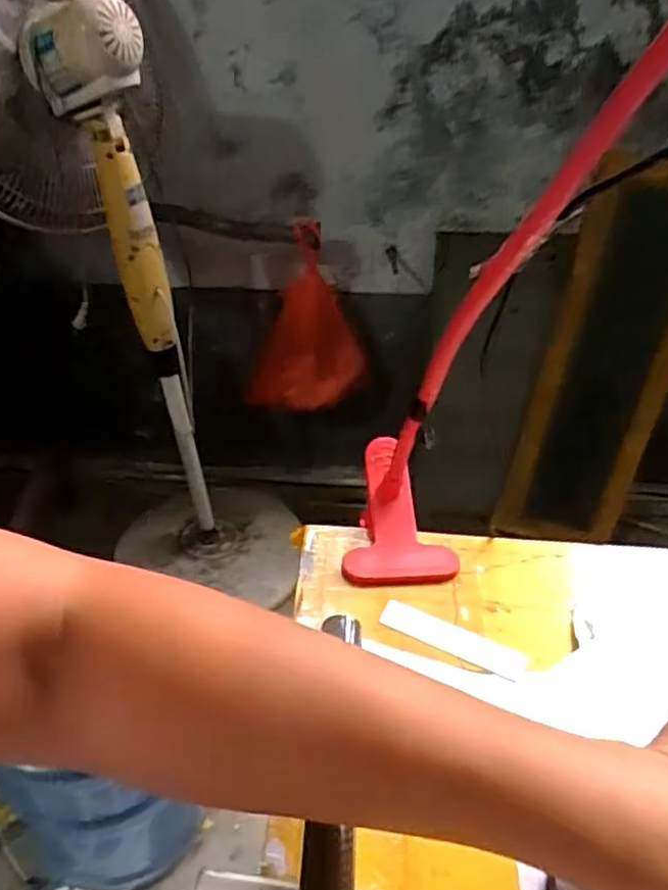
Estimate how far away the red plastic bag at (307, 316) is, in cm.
138.5
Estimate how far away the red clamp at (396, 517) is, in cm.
47.3
